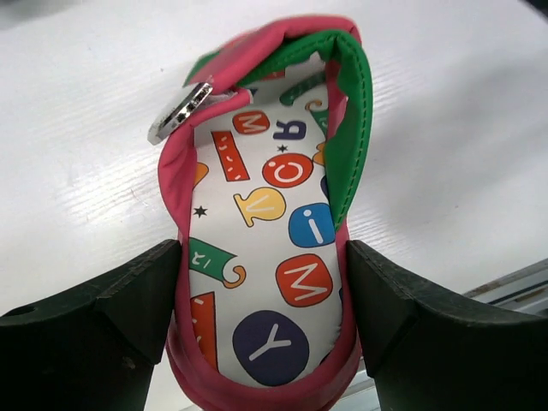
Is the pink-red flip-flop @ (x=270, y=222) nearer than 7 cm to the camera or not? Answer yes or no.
no
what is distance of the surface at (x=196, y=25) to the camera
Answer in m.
about 0.265 m
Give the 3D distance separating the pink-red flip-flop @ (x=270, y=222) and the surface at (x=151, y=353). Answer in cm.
about 6.4 cm
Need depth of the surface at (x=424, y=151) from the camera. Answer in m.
about 0.289 m
